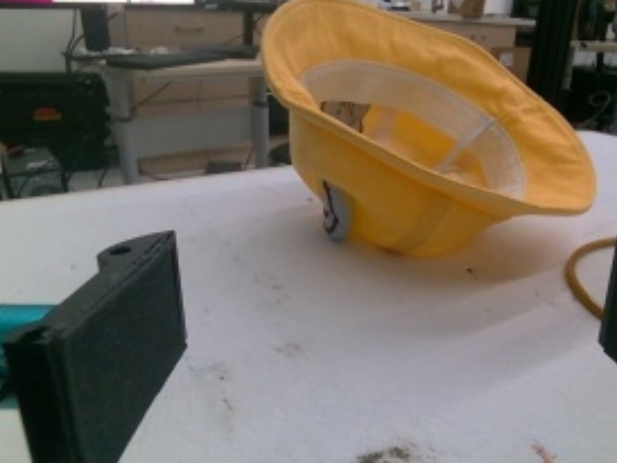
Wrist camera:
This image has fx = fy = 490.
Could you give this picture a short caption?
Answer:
Yellow hat upside down on a white table
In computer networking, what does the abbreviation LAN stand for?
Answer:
Local area network
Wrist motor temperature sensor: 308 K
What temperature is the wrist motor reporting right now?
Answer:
The wrist motor is reporting 308 K.
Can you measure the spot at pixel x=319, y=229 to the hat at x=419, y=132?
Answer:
11.6 centimeters.
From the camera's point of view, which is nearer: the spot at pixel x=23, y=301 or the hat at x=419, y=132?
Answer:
The spot at pixel x=23, y=301.
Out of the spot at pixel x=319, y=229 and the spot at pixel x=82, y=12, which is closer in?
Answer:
The spot at pixel x=319, y=229.
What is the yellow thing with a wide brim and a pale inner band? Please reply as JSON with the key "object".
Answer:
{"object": "hat"}
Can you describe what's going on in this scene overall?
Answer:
A wide-brimmed item of headwear rests upside down on a white, slightly smudged surface, with two dark gripper fingers at the sides of the view. Behind it is a cluttered room with desks, drawers and assorted equipment.
